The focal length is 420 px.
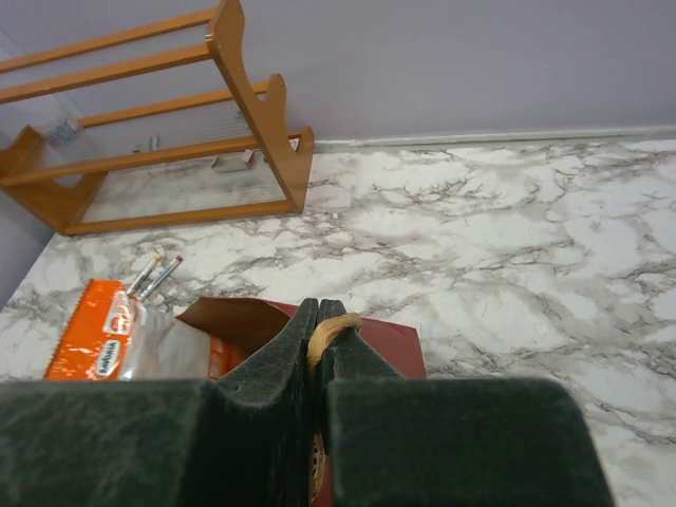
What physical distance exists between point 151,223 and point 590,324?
27.57 inches

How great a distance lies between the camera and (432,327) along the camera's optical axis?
1.714 feet

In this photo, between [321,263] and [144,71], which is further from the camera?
[321,263]

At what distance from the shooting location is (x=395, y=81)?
2.142 feet

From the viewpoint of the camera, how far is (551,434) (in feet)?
0.103

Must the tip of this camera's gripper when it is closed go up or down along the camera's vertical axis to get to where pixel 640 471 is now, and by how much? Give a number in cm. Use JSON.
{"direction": "down", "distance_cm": 18.7}

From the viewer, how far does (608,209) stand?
0.553 m

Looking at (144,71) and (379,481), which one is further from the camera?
(144,71)

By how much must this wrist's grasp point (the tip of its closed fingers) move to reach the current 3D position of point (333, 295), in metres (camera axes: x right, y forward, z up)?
(-0.003, 0.436, -0.037)

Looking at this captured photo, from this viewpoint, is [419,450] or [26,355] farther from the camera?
[26,355]

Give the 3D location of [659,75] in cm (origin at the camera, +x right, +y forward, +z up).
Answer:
(43.7, 56.2, 24.6)

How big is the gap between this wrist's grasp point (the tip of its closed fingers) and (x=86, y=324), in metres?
0.172

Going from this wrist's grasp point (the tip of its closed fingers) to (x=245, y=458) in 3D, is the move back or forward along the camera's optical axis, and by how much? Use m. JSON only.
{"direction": "back", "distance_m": 0.107}

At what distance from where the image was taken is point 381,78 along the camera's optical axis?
25.76 inches

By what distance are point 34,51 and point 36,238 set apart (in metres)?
0.351

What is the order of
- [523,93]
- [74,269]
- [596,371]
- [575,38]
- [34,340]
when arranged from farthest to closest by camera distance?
1. [74,269]
2. [34,340]
3. [523,93]
4. [575,38]
5. [596,371]

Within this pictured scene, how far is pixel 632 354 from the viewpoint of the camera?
448 millimetres

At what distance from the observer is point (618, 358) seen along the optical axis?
0.449m

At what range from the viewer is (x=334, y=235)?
646 millimetres

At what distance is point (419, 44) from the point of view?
59.7 centimetres

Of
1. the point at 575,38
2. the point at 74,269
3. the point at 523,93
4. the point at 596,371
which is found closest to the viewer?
the point at 596,371

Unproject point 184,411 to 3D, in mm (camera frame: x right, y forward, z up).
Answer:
(-12, 32, -12)

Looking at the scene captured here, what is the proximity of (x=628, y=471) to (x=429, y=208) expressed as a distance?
39.1 cm

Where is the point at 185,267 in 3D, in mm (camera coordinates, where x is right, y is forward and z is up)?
(-256, 686, -20)

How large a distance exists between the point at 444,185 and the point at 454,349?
26.9 centimetres

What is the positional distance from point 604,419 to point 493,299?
0.171m

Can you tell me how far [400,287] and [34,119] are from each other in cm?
63.1
